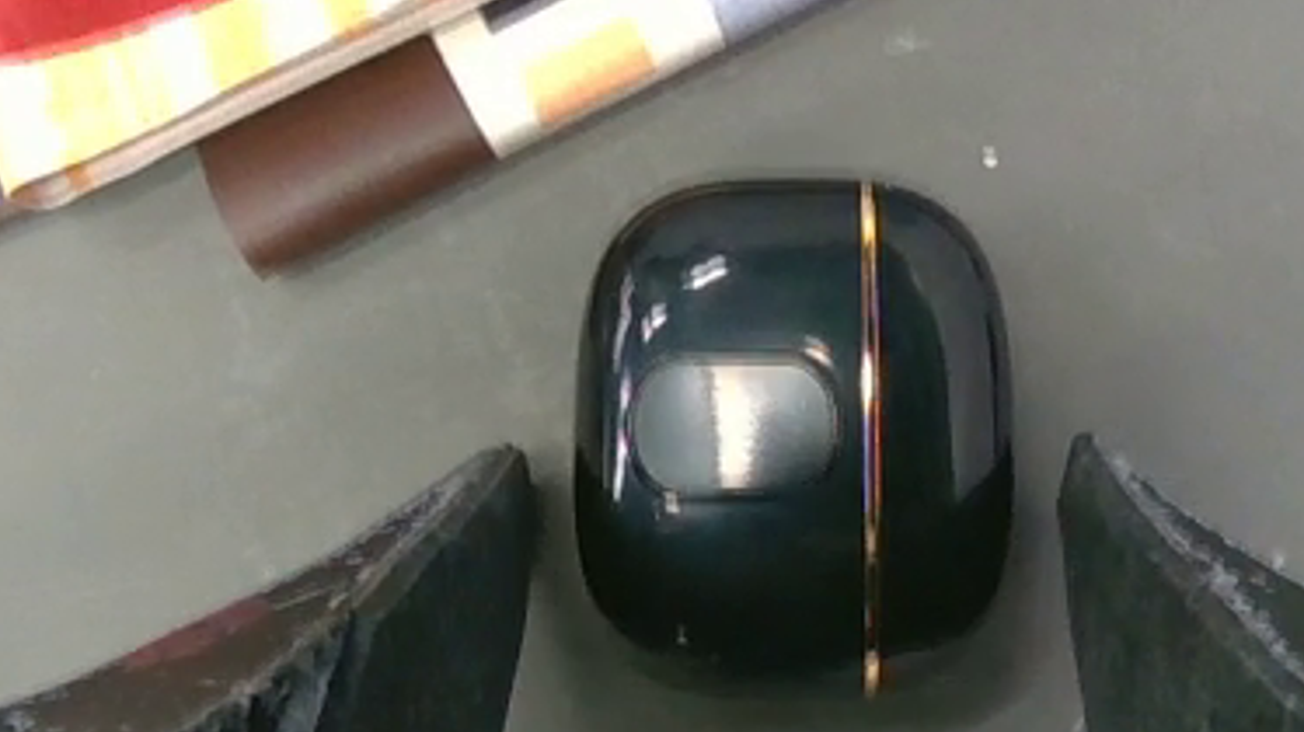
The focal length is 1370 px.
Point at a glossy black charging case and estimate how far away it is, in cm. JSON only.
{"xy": [789, 360], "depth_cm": 13.2}
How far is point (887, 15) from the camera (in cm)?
16.3
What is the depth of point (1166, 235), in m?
0.160
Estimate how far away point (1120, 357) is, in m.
0.158
